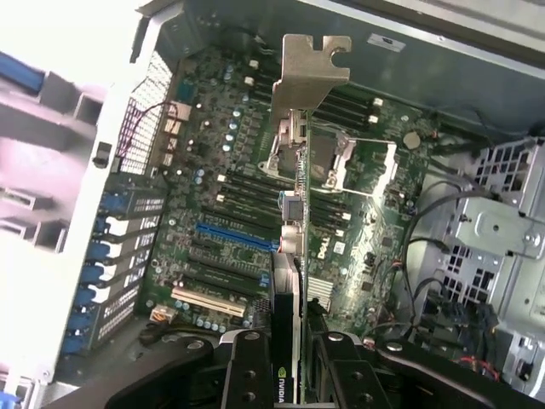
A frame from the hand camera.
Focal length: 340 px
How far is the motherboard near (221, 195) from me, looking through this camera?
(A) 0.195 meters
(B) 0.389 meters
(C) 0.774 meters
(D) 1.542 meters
B

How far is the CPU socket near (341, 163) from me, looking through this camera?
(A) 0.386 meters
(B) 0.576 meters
A

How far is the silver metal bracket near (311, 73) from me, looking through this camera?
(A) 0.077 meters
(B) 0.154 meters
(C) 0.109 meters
C

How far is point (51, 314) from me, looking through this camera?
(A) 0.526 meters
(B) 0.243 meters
B

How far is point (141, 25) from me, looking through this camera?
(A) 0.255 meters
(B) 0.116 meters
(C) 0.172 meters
A

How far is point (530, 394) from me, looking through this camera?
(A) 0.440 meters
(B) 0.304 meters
B

